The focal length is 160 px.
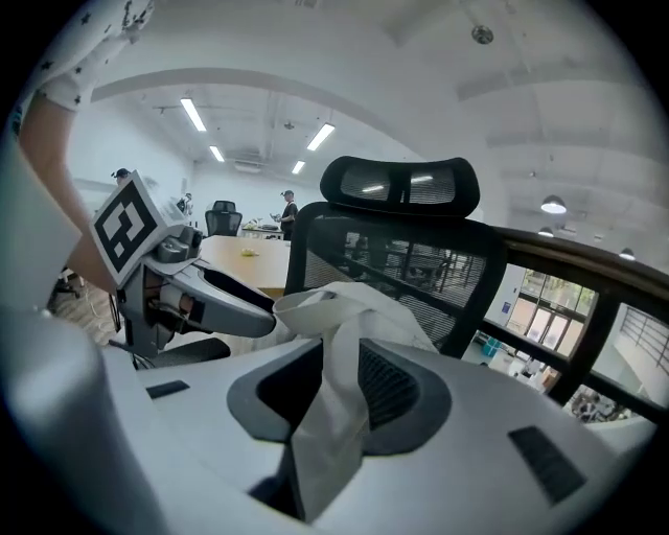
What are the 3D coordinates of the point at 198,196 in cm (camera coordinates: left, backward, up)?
(485.0, -414.2, 219.3)

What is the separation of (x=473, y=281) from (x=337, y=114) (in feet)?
14.180

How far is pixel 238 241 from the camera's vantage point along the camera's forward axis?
1.115 metres

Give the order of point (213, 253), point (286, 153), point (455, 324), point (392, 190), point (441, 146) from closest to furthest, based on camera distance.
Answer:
point (455, 324), point (392, 190), point (213, 253), point (441, 146), point (286, 153)

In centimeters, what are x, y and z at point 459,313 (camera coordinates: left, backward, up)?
(-25.1, -27.1, -11.2)

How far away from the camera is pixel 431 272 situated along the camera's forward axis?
31.0cm

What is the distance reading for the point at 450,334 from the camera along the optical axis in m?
0.275

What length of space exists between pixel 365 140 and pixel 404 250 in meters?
4.756

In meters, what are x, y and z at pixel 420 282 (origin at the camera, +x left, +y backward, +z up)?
(-0.181, -0.321, -0.049)

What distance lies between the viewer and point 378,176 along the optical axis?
38.2cm

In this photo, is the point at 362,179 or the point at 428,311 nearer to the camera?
the point at 428,311

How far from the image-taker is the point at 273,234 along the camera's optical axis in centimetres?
352.9

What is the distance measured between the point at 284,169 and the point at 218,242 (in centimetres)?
552.3

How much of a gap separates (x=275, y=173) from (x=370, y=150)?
136.58 inches

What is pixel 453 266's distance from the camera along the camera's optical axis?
0.285 meters

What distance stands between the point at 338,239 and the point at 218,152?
18.482ft

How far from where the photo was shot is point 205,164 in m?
4.006

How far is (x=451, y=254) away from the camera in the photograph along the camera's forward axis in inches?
11.34

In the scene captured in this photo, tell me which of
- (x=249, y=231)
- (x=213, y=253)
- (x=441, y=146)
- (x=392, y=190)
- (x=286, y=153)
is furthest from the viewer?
(x=286, y=153)

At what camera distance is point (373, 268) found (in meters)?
0.372

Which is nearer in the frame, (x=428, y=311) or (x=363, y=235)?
(x=428, y=311)

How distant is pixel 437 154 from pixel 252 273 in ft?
8.923

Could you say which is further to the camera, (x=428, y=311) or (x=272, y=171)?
(x=272, y=171)
